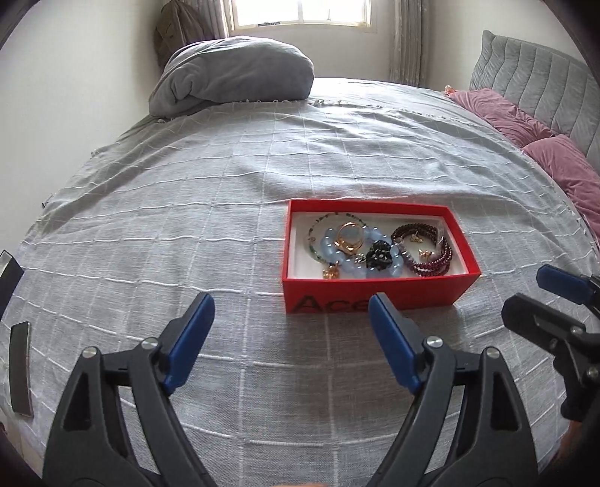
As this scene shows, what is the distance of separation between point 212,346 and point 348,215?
0.581 feet

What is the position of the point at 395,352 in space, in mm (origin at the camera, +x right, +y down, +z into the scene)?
(41, 46, 76)

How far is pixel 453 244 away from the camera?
0.192 metres

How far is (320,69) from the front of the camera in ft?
5.806

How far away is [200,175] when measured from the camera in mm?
372

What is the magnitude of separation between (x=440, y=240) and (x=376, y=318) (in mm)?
149

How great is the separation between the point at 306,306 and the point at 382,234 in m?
0.094

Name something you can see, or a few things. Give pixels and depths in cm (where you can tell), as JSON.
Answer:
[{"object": "grey bedspread", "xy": [188, 210], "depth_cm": 30.9}, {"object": "red box", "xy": [350, 291], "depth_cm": 16.8}, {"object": "blue bead bracelet", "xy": [356, 259]}]

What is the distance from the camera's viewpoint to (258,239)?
266mm

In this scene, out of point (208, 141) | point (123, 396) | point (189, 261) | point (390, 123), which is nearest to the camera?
point (123, 396)

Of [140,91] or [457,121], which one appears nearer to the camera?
[457,121]

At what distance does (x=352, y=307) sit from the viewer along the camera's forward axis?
189 millimetres

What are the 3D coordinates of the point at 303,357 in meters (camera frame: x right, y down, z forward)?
(0.011, 0.101, 0.172)

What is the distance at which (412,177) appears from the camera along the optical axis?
0.342m

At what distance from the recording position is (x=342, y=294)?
0.172 m

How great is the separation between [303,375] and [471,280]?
170 mm

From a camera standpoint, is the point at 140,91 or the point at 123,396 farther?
the point at 140,91

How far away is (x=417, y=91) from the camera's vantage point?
99.5 centimetres
